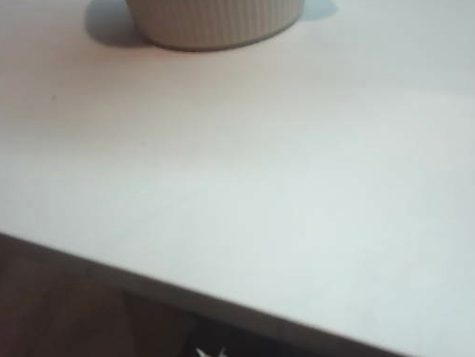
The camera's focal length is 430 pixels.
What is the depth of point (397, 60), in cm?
37.1
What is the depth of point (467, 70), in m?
0.35
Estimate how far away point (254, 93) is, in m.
0.35
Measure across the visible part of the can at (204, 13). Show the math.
Real size ≈ 17.7 cm
Edge pixels: (130, 13), (301, 13)
Size in the image = 301 - 130 = 171 px
